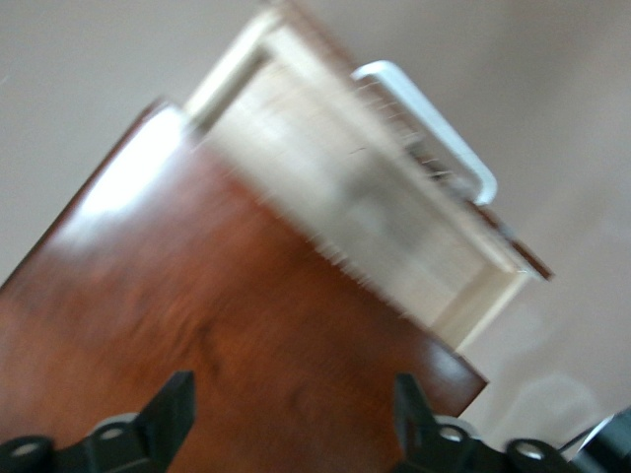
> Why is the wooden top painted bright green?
It isn't green; the wooden top is a glossy reddish-brown.
> How far away does the spot at (465, 262) sit from the point where this was shot in meters?
0.411 m.
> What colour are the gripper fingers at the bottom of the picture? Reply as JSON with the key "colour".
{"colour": "black"}
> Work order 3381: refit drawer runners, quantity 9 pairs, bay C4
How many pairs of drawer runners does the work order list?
9 pairs
> What distance is the spot at (81, 254) from the camera at in meters?
0.242 m.
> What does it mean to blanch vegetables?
Boil briefly, then cool in ice water
> From the camera, how far is the drawer located at (394, 207) in meters?
0.390 m.
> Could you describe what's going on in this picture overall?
A glossy reddish-brown wooden piece of furniture is seen from above at a tilt, with a pale wooden drawer pulled open. A white, rounded bar-like piece sits along the drawer's front, and dark gripper parts show at the bottom edge. The picture is blurry, and a plain light greyish surface fills the background.
